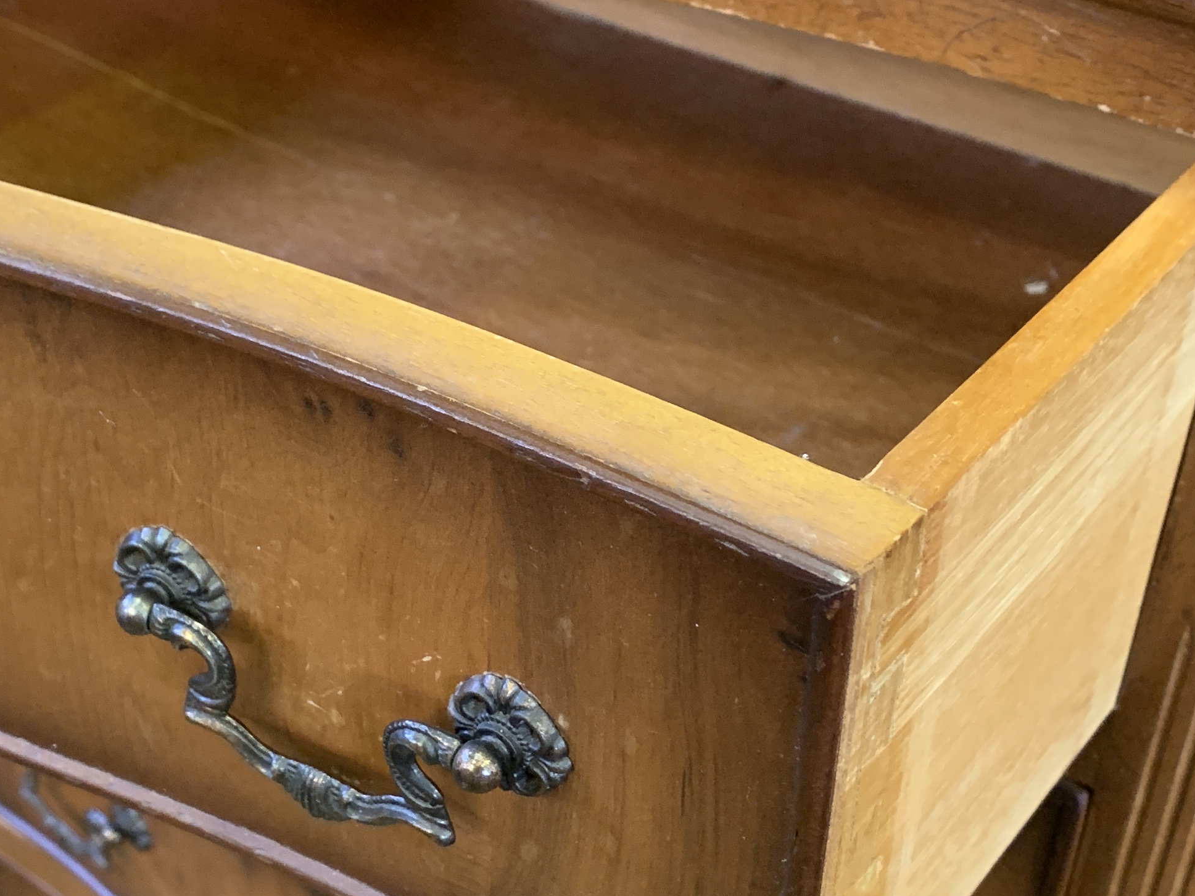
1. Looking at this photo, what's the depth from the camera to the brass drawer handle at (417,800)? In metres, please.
Roughly 0.540 m.
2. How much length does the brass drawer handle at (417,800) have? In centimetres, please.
Roughly 10.0 cm.
